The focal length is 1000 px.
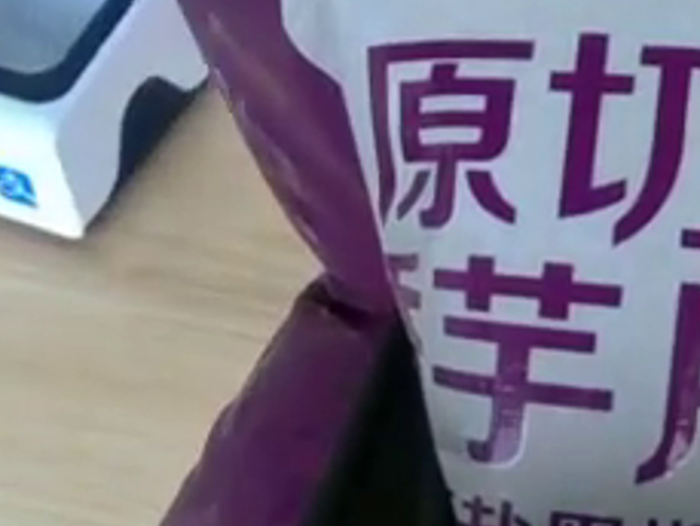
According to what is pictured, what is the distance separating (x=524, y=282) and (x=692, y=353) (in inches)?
0.57

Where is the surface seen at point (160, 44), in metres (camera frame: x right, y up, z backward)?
(-0.071, 0.083, -0.411)

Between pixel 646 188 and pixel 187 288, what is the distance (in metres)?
0.327

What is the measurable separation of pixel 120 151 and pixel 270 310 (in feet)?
0.280

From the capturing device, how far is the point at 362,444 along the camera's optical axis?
93 millimetres

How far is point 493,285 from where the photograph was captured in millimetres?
80

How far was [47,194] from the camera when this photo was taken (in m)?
0.387

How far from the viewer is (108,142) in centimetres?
39.6

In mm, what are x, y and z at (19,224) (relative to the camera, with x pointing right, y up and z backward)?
(-126, 14, -416)

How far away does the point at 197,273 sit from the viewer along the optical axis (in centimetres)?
39.6

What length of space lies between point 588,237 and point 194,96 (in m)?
0.395

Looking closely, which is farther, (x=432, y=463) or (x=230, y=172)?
(x=230, y=172)

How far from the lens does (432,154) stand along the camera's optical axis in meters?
0.082

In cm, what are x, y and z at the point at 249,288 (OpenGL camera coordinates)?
(-3.7, -1.1, -39.1)

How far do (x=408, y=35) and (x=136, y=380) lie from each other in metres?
0.301

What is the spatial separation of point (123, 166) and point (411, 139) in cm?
34.2

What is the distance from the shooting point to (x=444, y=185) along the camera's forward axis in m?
0.081

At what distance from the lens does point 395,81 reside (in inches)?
3.27

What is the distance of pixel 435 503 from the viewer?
0.086m

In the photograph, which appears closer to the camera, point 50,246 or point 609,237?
point 609,237

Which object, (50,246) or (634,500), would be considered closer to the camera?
(634,500)
